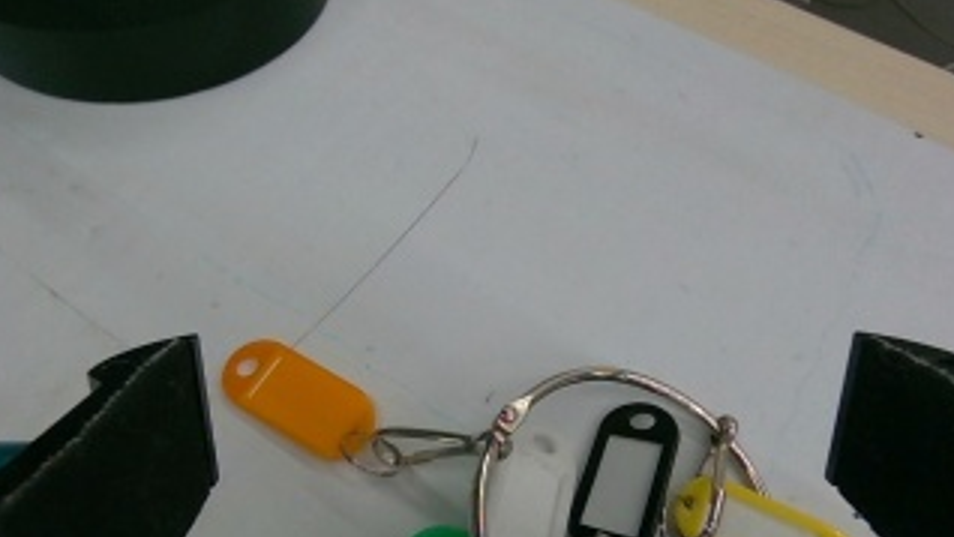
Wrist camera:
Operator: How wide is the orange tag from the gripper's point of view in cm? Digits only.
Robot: 2.0
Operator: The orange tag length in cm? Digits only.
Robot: 4.6
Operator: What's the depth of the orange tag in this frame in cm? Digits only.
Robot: 18.4
